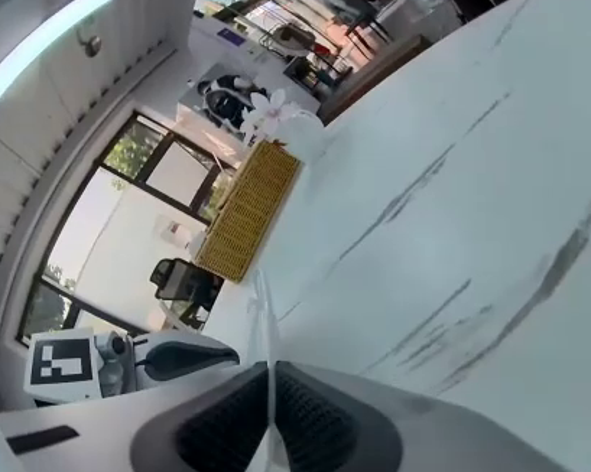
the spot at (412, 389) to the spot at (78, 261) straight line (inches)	133.7
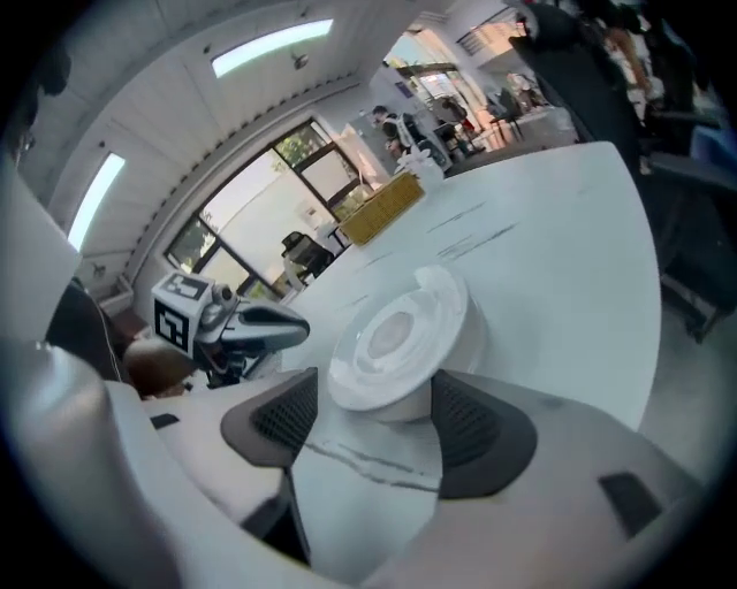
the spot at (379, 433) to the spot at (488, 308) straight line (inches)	5.6
